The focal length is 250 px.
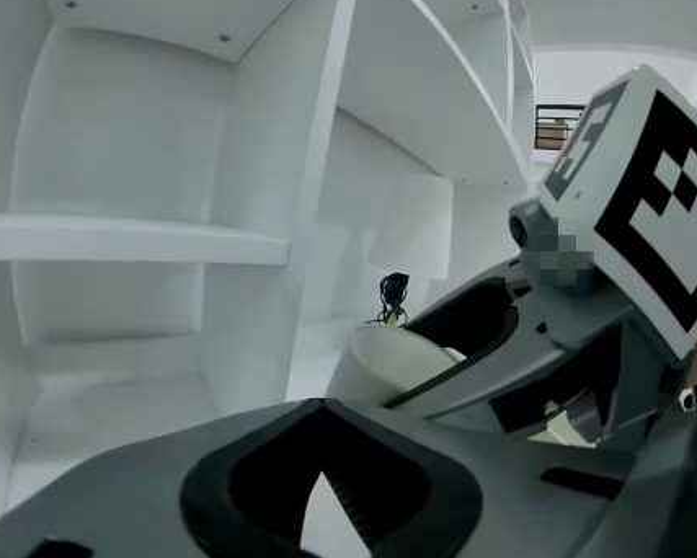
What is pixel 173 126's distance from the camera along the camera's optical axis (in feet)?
0.794

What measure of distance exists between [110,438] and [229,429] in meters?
0.280

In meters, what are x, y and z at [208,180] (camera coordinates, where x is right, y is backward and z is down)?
(-0.191, -0.293, -0.139)

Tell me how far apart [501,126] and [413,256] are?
277 mm

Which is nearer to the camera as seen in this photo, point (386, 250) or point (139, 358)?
point (139, 358)

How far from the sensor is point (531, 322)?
0.088 meters

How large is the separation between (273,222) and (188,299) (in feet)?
0.841

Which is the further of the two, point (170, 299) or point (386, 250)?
point (386, 250)

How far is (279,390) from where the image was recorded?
0.169 meters

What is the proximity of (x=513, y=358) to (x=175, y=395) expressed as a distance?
0.380 m

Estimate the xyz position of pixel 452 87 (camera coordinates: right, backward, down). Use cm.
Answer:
(15.2, -28.5, -26.6)

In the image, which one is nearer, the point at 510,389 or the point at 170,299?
the point at 510,389

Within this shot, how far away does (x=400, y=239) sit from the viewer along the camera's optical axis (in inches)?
16.17

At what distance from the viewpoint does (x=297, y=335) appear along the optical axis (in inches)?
18.57

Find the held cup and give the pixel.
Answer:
[387, 356]

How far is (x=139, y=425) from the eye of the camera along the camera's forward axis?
20.8 cm

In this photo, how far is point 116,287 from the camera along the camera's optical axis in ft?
0.806

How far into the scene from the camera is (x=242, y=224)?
0.202m
